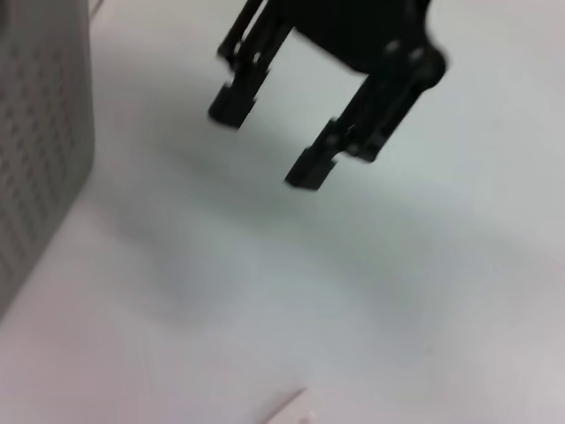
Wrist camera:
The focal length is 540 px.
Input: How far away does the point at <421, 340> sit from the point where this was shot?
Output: About 0.311 m
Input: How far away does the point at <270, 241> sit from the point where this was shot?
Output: About 0.317 m
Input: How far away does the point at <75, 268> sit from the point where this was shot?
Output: About 0.283 m
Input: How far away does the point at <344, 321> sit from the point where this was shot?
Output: About 0.305 m
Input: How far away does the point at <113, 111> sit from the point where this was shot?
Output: About 0.332 m
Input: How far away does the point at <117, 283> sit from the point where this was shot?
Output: About 0.285 m
